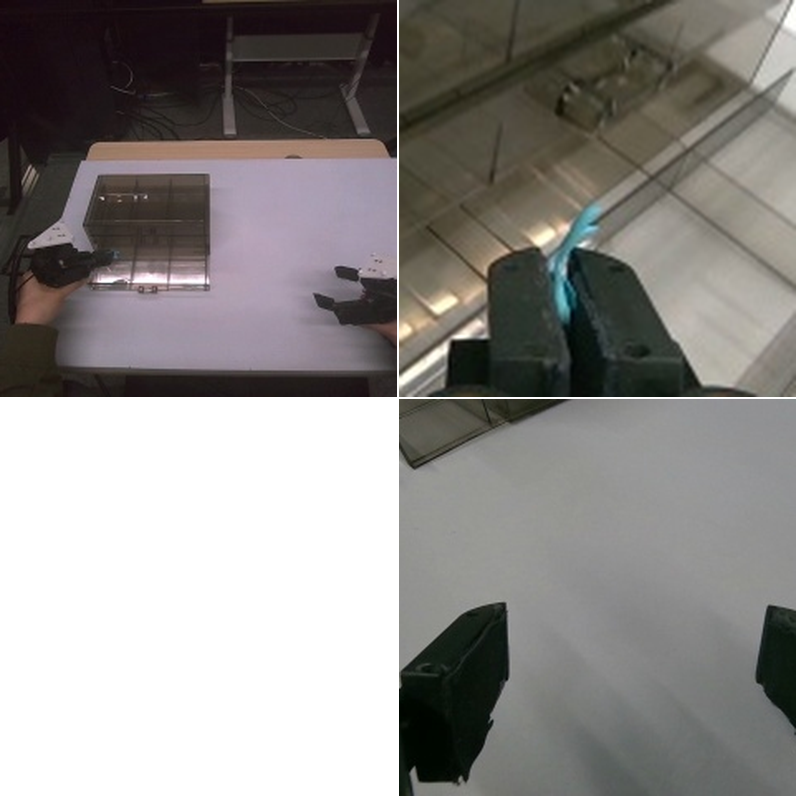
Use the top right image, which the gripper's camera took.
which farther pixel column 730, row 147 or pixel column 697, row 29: pixel column 730, row 147
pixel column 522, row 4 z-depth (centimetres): 12.6
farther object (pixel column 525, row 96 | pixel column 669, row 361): pixel column 525, row 96
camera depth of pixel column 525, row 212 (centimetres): 20.7
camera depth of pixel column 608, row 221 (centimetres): 21.1
